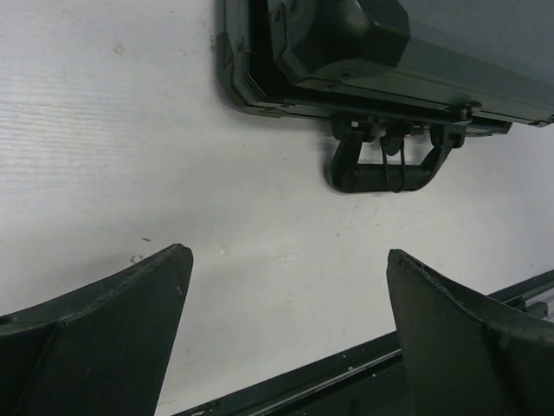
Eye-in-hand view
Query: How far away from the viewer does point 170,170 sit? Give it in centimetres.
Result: 25.1
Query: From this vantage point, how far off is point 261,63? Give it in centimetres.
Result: 22.9
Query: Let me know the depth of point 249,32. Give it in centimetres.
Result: 22.5
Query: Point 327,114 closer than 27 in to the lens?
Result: Yes.
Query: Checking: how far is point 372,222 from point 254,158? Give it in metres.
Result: 0.137
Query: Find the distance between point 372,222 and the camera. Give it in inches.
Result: 13.8
